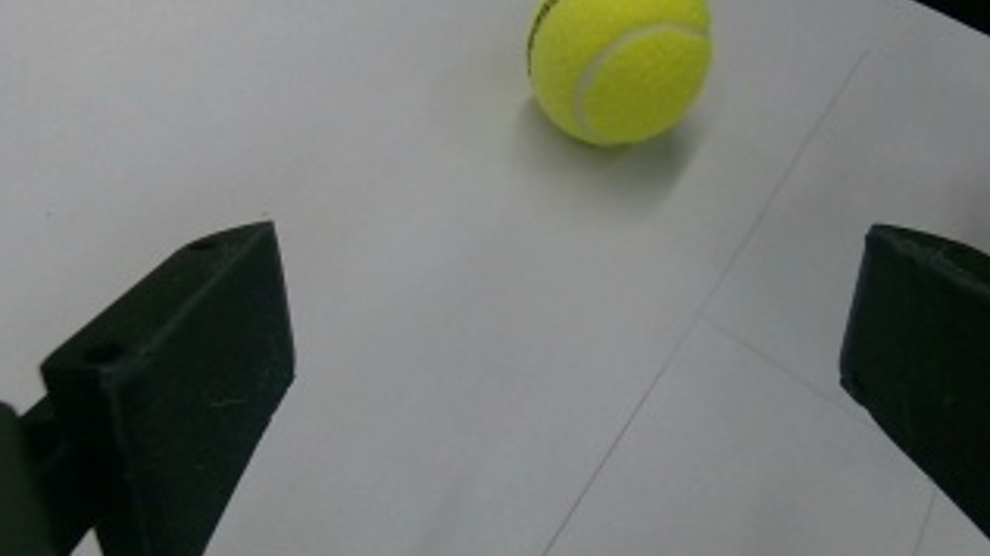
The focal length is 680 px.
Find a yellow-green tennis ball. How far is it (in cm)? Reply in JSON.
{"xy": [619, 54], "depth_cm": 21.7}
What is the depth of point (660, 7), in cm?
21.6
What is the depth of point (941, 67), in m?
0.331
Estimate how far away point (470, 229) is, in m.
0.238
